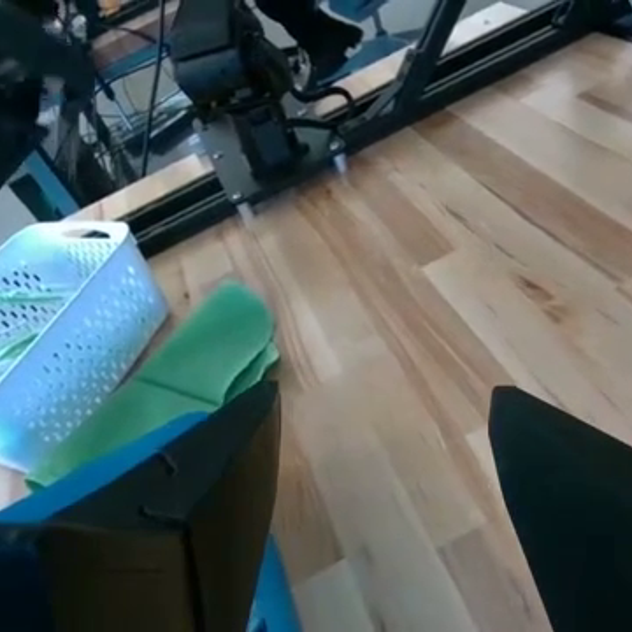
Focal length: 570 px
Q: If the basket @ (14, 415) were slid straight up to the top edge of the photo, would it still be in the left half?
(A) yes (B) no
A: A
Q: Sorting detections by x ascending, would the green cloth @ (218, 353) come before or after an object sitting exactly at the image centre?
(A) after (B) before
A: B
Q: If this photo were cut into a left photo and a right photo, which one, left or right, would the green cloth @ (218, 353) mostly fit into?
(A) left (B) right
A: A
